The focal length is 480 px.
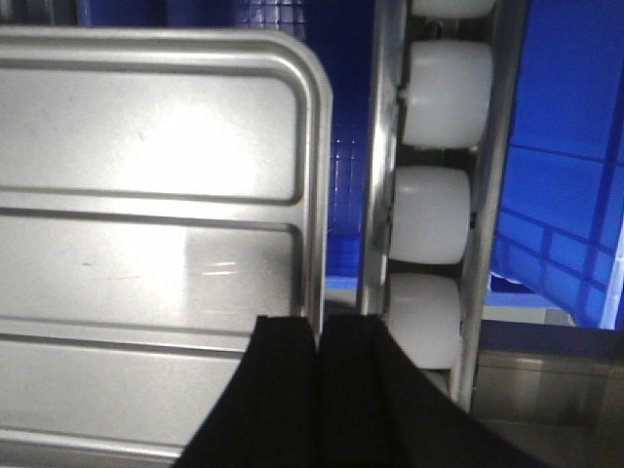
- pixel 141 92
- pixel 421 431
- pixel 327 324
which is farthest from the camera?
pixel 141 92

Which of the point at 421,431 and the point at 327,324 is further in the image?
the point at 327,324

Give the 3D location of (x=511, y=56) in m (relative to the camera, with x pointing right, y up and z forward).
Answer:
(0.060, 0.049, 0.147)

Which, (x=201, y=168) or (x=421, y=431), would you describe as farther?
(x=201, y=168)

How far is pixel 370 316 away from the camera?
0.112m

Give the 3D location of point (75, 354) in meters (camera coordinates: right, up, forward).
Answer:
(-0.079, -0.045, 0.163)

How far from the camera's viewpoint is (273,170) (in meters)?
0.136

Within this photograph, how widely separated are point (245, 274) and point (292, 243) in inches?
0.72

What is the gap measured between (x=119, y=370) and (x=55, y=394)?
2.6cm

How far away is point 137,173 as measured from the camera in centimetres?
14.1

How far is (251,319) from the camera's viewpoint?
0.152 meters

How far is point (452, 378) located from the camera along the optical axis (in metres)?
0.169

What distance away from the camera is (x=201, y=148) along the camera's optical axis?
0.447 ft

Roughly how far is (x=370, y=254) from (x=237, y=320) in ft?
0.159

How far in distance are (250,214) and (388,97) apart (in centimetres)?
5.8

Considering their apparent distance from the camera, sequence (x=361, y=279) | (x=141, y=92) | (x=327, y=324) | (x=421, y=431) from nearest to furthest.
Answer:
1. (x=421, y=431)
2. (x=327, y=324)
3. (x=141, y=92)
4. (x=361, y=279)

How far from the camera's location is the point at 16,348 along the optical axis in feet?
0.540

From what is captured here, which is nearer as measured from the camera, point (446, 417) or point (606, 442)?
point (446, 417)

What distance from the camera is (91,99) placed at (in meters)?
0.137

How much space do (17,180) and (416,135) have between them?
121 millimetres

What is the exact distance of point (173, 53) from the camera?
12.8 centimetres

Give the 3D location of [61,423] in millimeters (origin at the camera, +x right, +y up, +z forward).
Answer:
(-86, -71, 169)
